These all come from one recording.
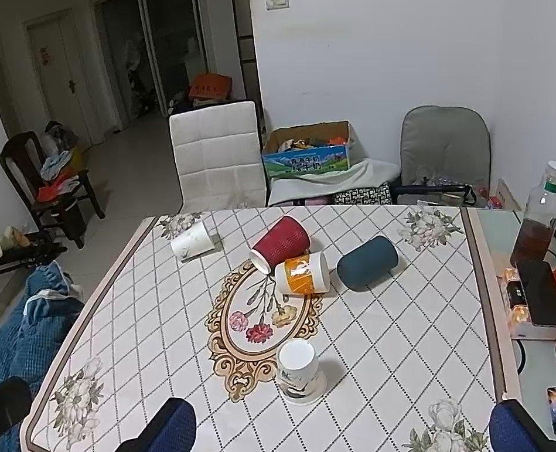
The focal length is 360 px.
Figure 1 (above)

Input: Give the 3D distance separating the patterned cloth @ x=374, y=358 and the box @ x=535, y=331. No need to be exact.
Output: 291 millimeters
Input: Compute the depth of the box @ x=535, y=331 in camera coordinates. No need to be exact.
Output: 487 millimeters
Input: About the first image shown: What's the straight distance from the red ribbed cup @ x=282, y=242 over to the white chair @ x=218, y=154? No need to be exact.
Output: 953 millimeters
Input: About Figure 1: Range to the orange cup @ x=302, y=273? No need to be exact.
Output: 639 millimeters
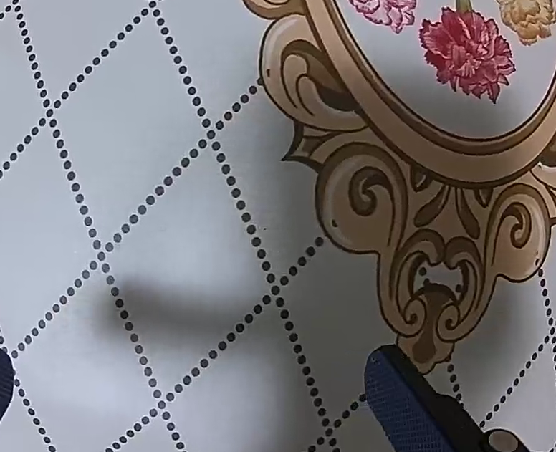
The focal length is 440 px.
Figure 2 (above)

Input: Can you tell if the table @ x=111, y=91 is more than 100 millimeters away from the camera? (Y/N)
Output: Y
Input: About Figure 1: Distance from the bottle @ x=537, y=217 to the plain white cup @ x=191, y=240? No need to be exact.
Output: 738 millimeters
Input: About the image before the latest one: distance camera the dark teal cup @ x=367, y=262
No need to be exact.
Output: 652 millimeters
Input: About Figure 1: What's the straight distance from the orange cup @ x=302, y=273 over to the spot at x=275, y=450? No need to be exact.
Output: 306 millimeters
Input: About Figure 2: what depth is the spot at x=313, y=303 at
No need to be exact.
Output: 169 millimeters
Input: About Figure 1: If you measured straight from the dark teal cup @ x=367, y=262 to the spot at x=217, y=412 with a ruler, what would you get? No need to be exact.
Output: 374 millimeters
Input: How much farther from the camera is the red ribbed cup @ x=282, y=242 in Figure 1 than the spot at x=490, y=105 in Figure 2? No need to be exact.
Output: 550 millimeters
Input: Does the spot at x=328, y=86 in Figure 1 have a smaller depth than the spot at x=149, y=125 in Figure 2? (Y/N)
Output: N
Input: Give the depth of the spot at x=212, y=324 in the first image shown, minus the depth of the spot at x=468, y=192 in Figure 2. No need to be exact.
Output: 487 millimeters
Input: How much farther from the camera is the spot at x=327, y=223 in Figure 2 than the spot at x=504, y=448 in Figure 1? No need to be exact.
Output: 91 millimeters
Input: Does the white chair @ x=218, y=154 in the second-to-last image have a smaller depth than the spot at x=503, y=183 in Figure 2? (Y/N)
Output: N
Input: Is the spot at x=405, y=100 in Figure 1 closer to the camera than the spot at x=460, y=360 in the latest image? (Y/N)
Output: N
